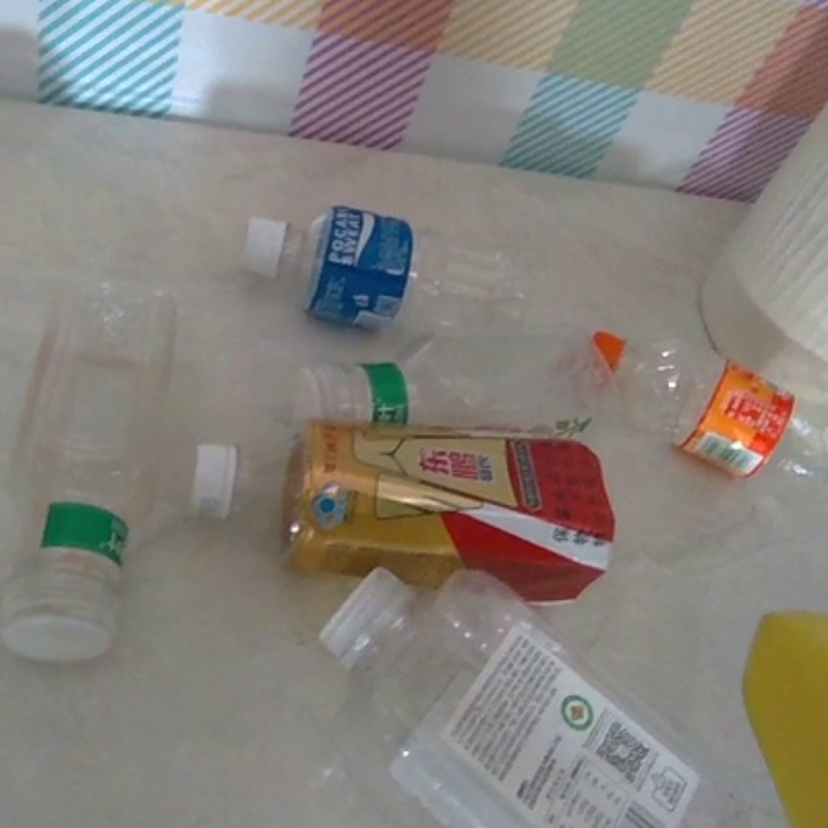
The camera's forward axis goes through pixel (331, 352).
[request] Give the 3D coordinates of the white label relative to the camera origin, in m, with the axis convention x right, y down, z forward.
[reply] (0.074, 0.133, 0.299)
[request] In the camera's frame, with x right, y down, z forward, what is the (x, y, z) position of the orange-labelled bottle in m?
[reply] (0.220, 0.034, 0.450)
